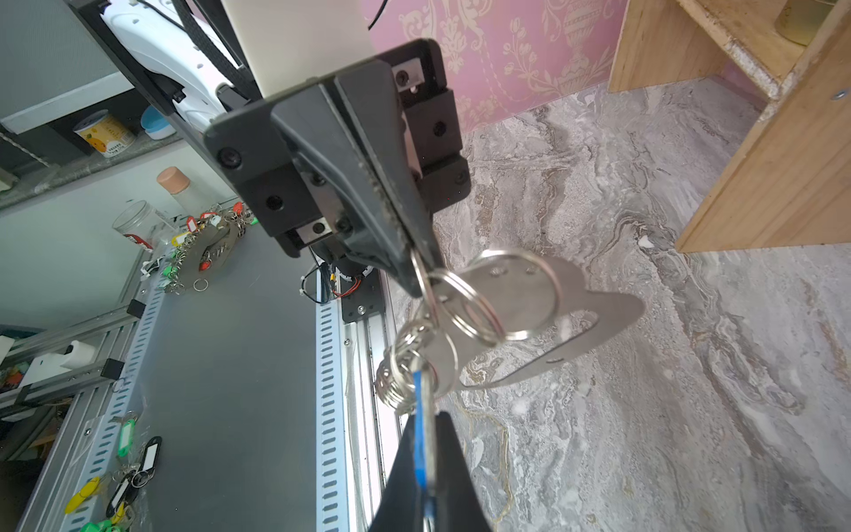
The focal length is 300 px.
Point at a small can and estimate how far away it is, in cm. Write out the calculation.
Position in the image: (102, 130)
Endpoints: (93, 146), (117, 120)
Span in the image = sqrt((117 - 93)**2 + (146 - 120)**2) = 35 px
Physical span ~ 7.4 cm
Distance from the camera = focal length * physical span / span in the image = 300 * 7.4 / 35 = 63.4 cm
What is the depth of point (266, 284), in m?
0.565
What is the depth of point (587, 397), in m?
0.351
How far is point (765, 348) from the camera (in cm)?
33.6
